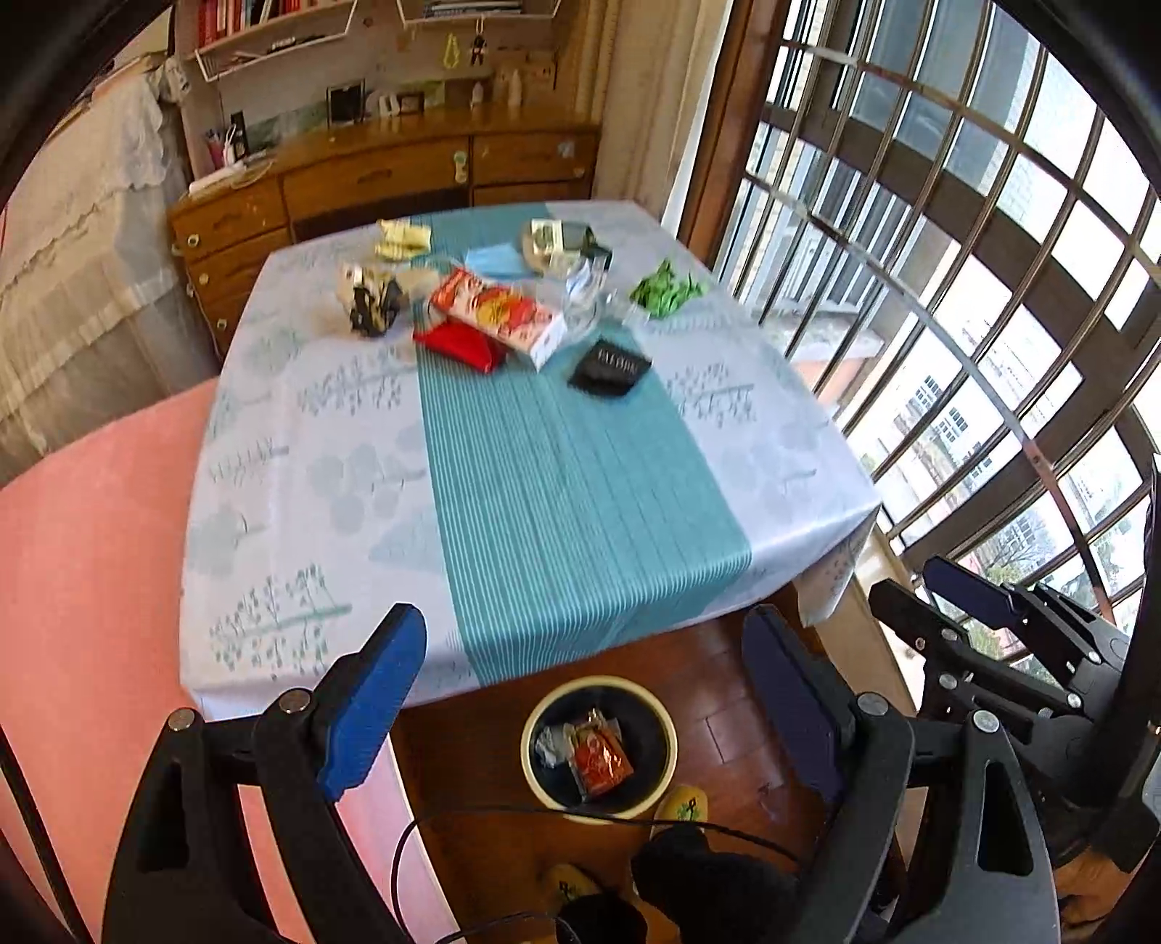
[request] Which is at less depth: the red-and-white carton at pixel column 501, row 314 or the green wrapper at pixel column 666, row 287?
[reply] the red-and-white carton
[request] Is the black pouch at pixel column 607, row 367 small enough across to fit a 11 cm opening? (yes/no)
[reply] yes
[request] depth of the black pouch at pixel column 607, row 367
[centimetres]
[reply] 41.6 cm
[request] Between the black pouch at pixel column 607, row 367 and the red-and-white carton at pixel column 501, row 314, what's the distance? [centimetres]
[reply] 11.3 cm
